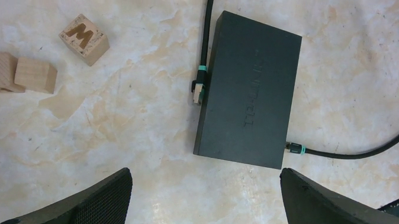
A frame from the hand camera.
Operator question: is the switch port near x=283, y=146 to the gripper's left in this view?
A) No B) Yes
A

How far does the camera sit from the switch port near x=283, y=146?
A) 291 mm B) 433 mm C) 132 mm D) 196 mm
A

